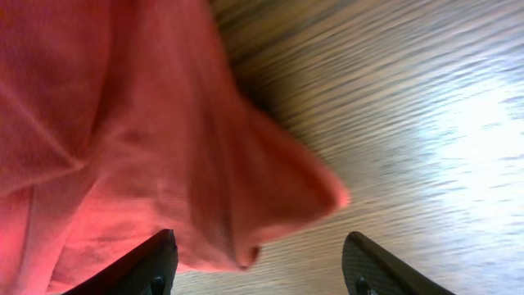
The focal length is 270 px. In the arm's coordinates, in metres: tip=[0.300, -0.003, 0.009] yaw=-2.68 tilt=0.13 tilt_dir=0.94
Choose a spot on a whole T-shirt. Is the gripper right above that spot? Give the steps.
Whole T-shirt: pixel (142, 152)
Spot straight below the gripper: (263, 216)
Error right in the picture ≈ -0.047 m
Error up in the picture ≈ 0.025 m
Picture right, in the arm's axes = (cos(yaw), sin(yaw)) = (cos(-2.68), sin(-2.68)) = (-0.895, -0.445)
Picture up, in the arm's axes = (-sin(yaw), cos(yaw)) = (0.445, -0.895)
Move = error right × picture right + error up × picture up = -0.047 × (-0.895, -0.445) + 0.025 × (0.445, -0.895) = (0.053, -0.001) m
Goal = tip + move = (0.300, -0.003) + (0.053, -0.001) = (0.353, -0.004) m
Distance to move = √(0.053² + (-0.001)²) = 0.053 m
Lined up (within 0.02 m)? 0.053 ≥ 0.02, so no
